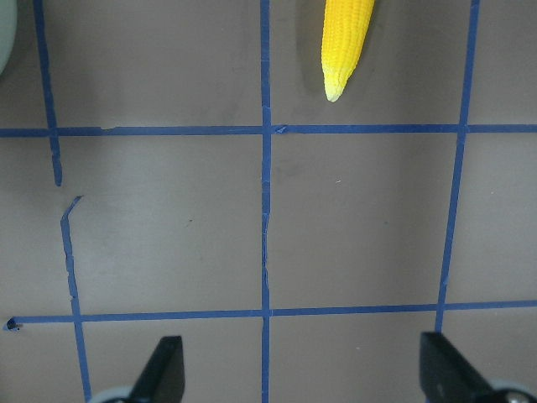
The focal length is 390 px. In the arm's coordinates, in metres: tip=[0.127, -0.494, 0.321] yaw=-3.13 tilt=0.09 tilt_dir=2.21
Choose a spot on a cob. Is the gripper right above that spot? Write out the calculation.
Cob: at (347, 17)
Spot straight below the gripper: (266, 200)
Error right in the picture ≈ 0.086 m
Error up in the picture ≈ 0.197 m
Picture right, in the arm's axes = (cos(yaw), sin(yaw)) = (cos(-3.13), sin(-3.13)) = (-1.000, -0.012)
Picture up, in the arm's axes = (-sin(yaw), cos(yaw)) = (0.012, -1.000)
Move = error right × picture right + error up × picture up = 0.086 × (-1.000, -0.012) + 0.197 × (0.012, -1.000) = (-0.084, -0.198) m
New position = tip + move = (0.127, -0.494) + (-0.084, -0.198) = (0.043, -0.692) m
Distance to move = √((-0.084)² + (-0.198)²) = 0.215 m
Lined up (within 0.02 m)? 0.215 ≥ 0.02, so no
